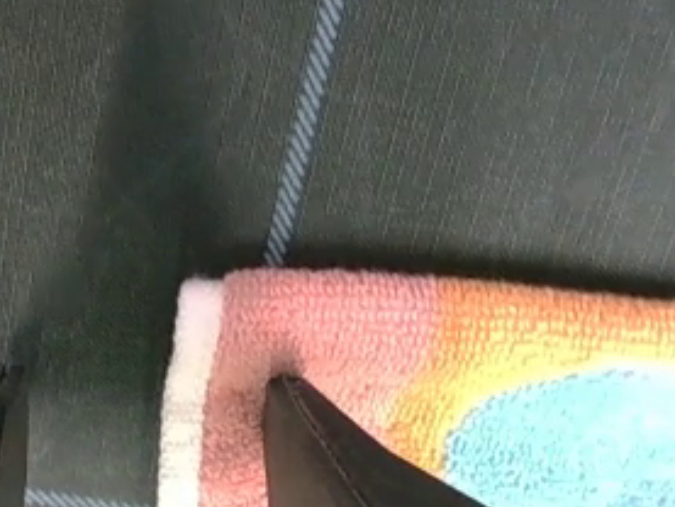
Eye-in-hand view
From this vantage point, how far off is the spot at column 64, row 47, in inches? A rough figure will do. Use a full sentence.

From where the picture was taken, the spot at column 64, row 47 is about 5 in away.

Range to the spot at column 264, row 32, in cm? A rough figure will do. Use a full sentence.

Measured from the camera, the spot at column 264, row 32 is 14 cm away.

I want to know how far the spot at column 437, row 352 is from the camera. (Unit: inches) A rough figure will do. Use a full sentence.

The spot at column 437, row 352 lies at roughly 6 in from the camera.

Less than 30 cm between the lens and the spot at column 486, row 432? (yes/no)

yes

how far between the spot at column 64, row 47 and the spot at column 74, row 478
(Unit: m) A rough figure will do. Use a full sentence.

As the crow flies, the spot at column 64, row 47 to the spot at column 74, row 478 is 0.07 m.

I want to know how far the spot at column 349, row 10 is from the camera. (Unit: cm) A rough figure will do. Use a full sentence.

The spot at column 349, row 10 sits 14 cm from the camera.

